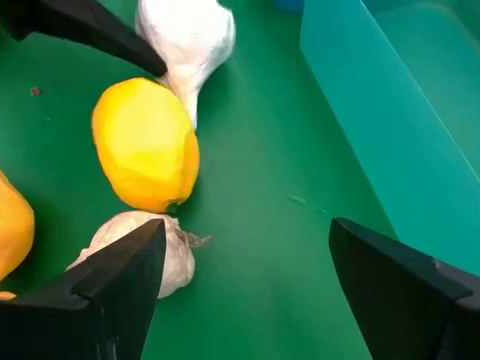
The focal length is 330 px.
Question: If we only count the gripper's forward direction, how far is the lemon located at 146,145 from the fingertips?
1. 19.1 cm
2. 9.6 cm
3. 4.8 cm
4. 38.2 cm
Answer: 3.

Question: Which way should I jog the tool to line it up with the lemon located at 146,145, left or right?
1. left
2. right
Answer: 1.

